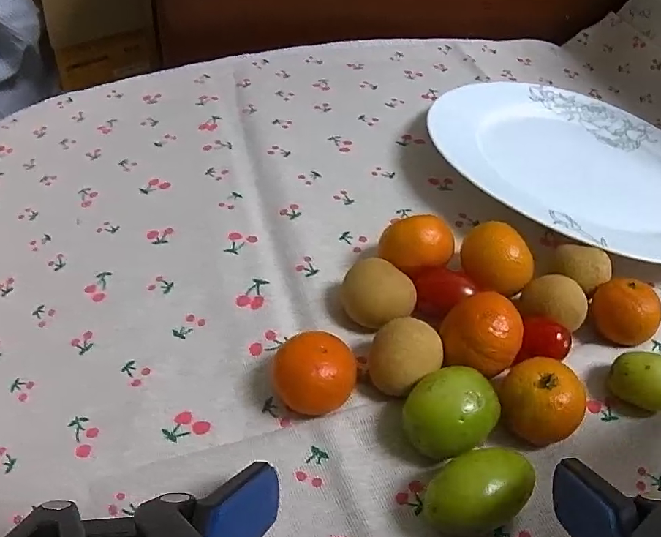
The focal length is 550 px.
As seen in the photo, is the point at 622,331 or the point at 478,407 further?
the point at 622,331

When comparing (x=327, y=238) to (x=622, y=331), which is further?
(x=327, y=238)

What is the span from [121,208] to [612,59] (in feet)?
1.40

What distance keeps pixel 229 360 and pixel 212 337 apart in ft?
0.05

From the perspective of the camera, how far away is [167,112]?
0.36 metres

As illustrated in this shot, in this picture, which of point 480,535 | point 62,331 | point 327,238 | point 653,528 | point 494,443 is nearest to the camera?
point 653,528

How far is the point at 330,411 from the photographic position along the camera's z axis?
7.31 inches

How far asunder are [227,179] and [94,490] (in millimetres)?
181

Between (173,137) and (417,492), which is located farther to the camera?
(173,137)

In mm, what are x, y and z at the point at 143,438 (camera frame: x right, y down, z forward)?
(-70, 59, 184)

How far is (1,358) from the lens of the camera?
211mm

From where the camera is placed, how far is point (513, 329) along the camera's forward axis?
19.0 cm

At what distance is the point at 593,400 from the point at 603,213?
0.404ft

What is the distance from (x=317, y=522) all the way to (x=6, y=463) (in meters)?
0.12

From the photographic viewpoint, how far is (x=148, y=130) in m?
0.34

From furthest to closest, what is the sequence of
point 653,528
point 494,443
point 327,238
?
point 327,238
point 494,443
point 653,528

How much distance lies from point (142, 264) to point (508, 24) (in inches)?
15.66

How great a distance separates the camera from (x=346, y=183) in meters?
0.29

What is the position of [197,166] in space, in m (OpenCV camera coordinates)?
(-0.078, -0.060, 0.307)

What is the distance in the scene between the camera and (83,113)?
0.36 m

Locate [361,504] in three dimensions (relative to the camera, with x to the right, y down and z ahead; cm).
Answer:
(0.9, 7.6, 16.5)

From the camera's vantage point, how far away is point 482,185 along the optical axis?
0.838 ft

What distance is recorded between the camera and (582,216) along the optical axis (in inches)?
10.36
